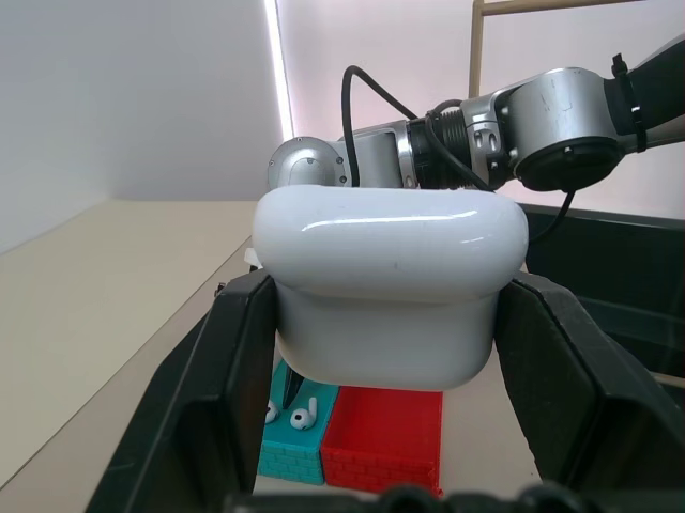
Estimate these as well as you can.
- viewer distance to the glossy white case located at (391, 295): 8.2 cm
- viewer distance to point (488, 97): 28.7 cm
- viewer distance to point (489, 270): 7.7 cm
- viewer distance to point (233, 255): 59.5 cm
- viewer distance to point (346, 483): 26.6 cm
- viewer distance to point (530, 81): 27.5 cm
